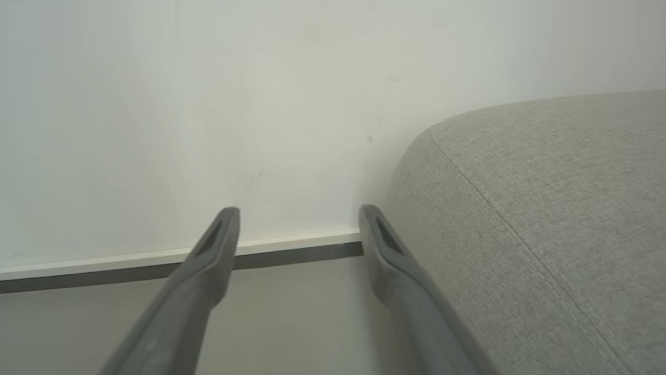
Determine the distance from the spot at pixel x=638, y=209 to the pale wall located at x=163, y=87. About 47.8 centimeters.
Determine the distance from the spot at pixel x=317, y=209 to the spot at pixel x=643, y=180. About 40.5 centimeters.
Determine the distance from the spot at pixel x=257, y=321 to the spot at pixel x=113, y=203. About 31.6 centimeters.
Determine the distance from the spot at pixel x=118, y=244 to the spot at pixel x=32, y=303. About 24.4 centimeters.
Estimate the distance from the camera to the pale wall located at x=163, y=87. About 39.1 centimeters.
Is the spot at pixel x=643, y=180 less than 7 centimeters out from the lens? Nope.
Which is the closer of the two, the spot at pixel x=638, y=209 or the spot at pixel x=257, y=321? The spot at pixel x=638, y=209.
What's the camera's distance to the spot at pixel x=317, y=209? About 52.5 centimeters.
